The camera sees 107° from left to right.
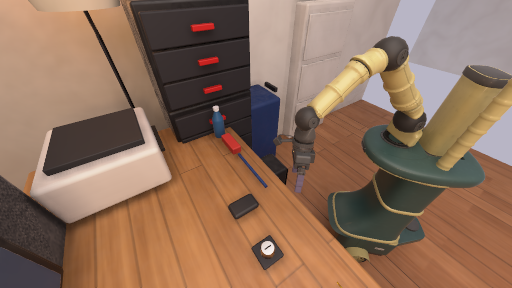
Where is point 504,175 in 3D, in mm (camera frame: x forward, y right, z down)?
(1912, 2476, 314)

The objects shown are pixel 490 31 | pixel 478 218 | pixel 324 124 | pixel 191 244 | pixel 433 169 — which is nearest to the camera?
pixel 191 244

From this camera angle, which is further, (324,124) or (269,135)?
(324,124)

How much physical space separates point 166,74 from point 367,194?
1339 millimetres

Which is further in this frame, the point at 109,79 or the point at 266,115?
the point at 266,115

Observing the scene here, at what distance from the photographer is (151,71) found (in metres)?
0.92

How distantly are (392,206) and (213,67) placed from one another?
118.9cm

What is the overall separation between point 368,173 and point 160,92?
77.52 inches

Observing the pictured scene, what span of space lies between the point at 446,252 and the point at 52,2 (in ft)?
8.17

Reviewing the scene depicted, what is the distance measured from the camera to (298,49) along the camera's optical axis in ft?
5.61

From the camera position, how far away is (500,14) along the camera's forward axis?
3.18 m

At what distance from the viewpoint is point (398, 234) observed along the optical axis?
115.5 cm

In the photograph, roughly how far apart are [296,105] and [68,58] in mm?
1763

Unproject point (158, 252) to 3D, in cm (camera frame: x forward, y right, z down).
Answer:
(68.8, -35.0, 38.9)

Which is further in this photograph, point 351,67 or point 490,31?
point 490,31

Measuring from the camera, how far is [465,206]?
1657 millimetres

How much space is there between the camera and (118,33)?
1064mm

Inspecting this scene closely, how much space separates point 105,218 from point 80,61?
864mm

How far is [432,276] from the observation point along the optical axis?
127.2 centimetres

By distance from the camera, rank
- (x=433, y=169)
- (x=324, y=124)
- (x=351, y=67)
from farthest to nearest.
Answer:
1. (x=324, y=124)
2. (x=433, y=169)
3. (x=351, y=67)

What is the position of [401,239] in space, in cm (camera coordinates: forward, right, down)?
(121.5, 92.1, 60.5)

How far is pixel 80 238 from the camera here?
72.6 cm

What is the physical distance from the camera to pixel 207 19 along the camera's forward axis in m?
0.85
